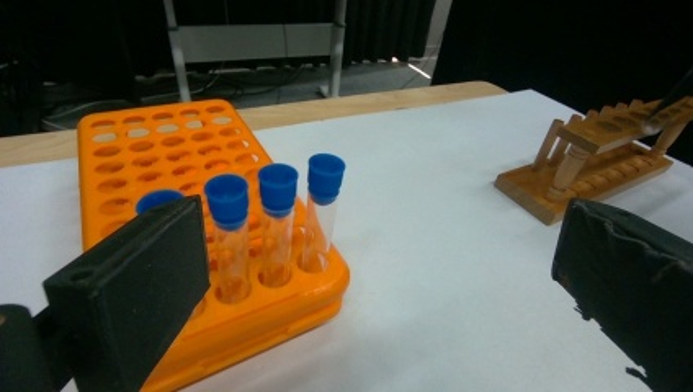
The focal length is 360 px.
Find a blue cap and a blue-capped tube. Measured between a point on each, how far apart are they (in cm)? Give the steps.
Blue cap: at (228, 187), depth ~ 13.9 cm
Blue-capped tube: at (326, 164), depth ~ 15.6 cm
Gap across the image ~ 3.9 cm
Depth gap = 15.6 - 13.9 = 1.7 cm
Total distance = sqrt(gap across the image**2 + depth gap**2) = sqrt(3.9**2 + 1.7**2) = 4.3 cm
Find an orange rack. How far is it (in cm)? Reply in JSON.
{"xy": [154, 147], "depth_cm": 26.9}
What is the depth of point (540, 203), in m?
0.33
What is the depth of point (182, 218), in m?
0.07
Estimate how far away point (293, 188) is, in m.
0.15
